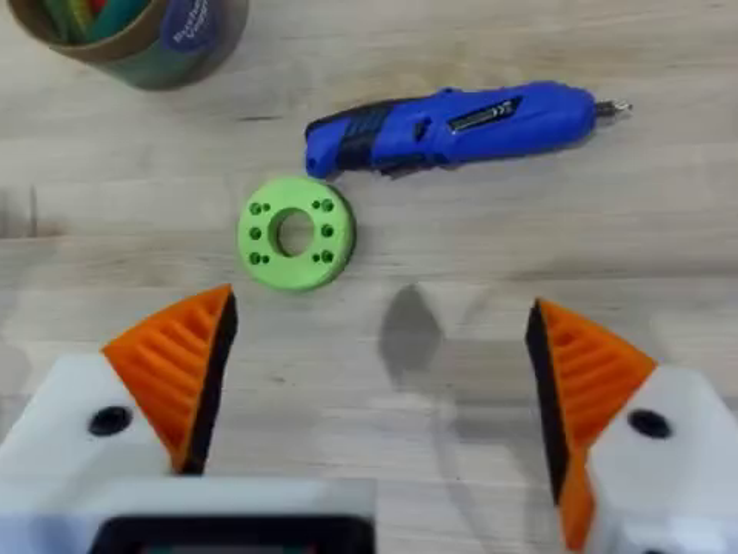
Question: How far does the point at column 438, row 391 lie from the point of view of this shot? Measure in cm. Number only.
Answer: 41.4

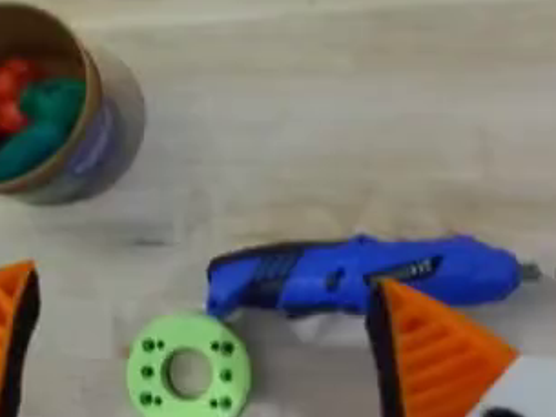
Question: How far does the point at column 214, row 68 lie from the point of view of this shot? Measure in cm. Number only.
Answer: 53.4

